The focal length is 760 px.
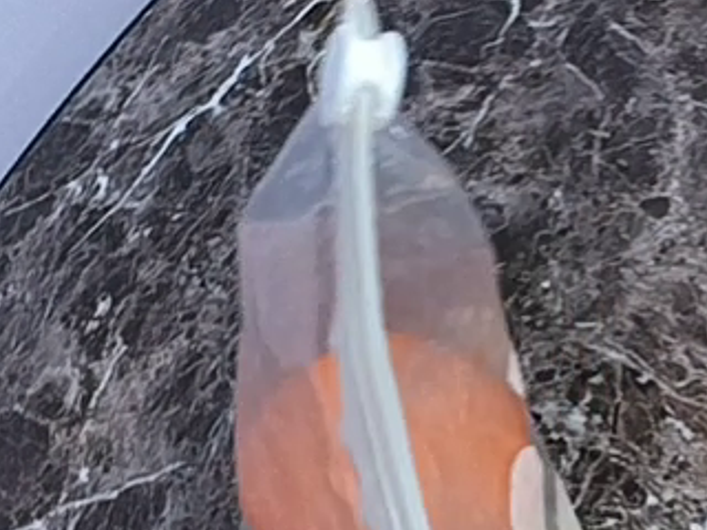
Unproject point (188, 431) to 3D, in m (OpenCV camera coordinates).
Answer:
(-0.088, 0.087, 0.388)

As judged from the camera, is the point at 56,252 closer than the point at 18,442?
No

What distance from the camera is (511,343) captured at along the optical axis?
366 millimetres

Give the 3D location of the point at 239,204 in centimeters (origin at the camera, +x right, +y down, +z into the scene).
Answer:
(-7.1, -3.8, 47.0)

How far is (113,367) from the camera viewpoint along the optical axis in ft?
1.396

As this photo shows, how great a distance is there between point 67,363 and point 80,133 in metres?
0.206

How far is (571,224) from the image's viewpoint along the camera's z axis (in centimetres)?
39.8

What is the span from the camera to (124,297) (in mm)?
453

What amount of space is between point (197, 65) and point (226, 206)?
0.158 m

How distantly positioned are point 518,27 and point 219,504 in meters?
0.364

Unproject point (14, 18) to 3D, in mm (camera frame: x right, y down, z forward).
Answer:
(-279, -200, 557)

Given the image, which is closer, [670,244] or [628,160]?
[670,244]

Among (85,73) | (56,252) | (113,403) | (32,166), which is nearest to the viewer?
(113,403)

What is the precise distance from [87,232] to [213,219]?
0.097 m

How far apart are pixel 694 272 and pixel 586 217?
0.221 ft

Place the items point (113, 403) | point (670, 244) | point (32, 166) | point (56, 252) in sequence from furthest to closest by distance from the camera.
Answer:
point (32, 166)
point (56, 252)
point (113, 403)
point (670, 244)

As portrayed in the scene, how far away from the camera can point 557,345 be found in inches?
14.19

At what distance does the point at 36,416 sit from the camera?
421 millimetres

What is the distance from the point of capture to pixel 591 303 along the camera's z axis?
14.48 inches

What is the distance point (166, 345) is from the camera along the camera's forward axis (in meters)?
0.423

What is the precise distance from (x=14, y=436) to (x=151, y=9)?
1.300 feet

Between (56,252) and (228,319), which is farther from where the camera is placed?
(56,252)

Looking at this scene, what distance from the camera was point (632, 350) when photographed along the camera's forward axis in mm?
348
